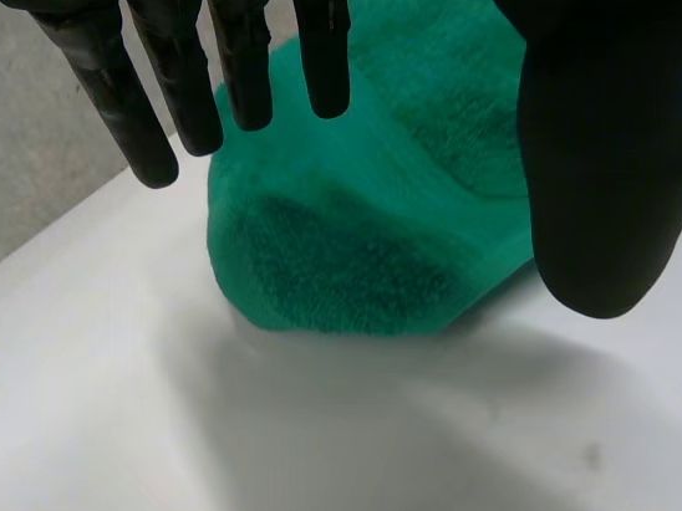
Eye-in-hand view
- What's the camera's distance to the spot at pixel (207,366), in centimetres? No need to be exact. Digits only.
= 20
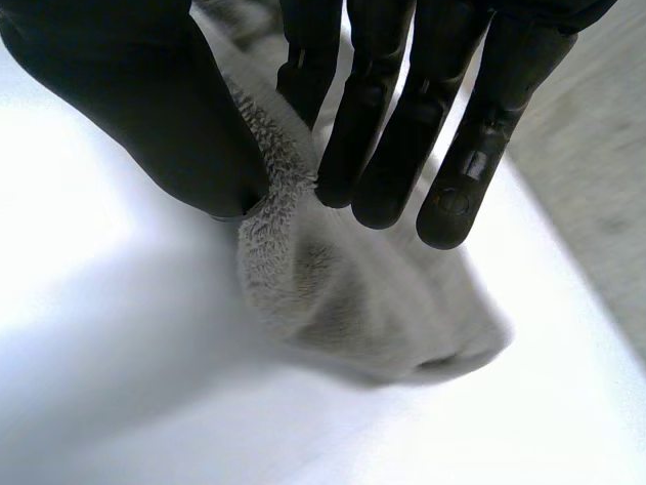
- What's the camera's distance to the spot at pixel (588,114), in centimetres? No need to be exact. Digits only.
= 58
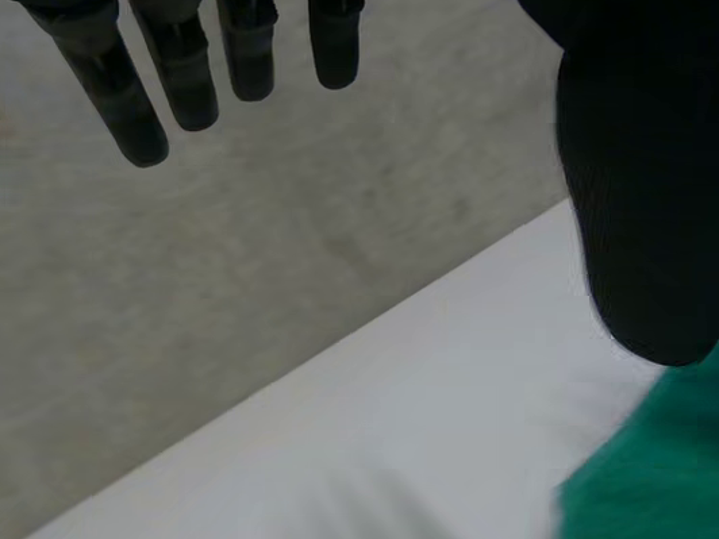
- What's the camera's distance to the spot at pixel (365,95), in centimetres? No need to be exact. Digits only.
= 70
